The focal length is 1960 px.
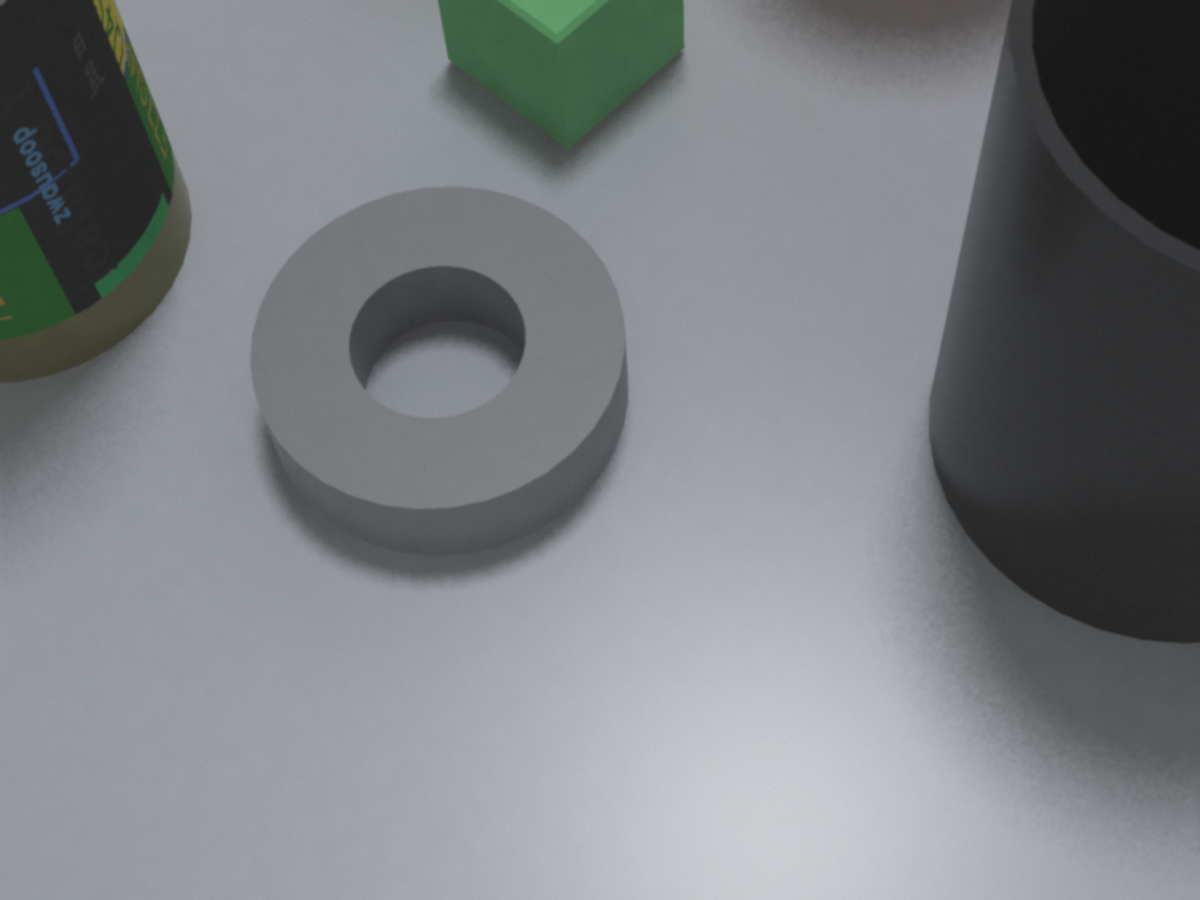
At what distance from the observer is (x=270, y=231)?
0.388 metres

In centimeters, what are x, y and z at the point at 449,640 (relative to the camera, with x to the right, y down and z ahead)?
(-2.7, 3.4, 34.5)

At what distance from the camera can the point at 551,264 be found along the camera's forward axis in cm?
35.8

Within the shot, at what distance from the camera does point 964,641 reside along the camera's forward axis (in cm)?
34.0

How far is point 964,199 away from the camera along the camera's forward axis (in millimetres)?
384

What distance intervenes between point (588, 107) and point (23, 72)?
118 millimetres

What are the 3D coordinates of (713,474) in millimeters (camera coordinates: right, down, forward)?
(21, 4, 358)

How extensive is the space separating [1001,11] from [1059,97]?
0.092 m

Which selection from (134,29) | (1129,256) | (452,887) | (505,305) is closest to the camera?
(1129,256)

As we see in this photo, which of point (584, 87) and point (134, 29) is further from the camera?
point (134, 29)

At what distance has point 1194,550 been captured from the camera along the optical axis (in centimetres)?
30.6

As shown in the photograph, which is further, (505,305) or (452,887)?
(505,305)

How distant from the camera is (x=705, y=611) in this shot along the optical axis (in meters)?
0.345

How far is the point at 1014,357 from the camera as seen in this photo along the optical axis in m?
0.295

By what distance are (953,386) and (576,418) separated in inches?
2.57

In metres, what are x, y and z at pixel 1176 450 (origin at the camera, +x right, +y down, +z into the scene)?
(0.083, 0.000, 0.282)

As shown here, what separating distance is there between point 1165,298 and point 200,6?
23.8 cm

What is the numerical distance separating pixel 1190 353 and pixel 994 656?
0.092m

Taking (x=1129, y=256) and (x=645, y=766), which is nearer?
(x=1129, y=256)

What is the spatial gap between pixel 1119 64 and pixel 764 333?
0.084 metres

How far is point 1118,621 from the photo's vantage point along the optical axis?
1.100 ft

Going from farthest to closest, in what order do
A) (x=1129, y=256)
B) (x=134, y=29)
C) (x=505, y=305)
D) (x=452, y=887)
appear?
(x=134, y=29) → (x=505, y=305) → (x=452, y=887) → (x=1129, y=256)

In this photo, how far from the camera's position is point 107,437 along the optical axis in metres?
0.367
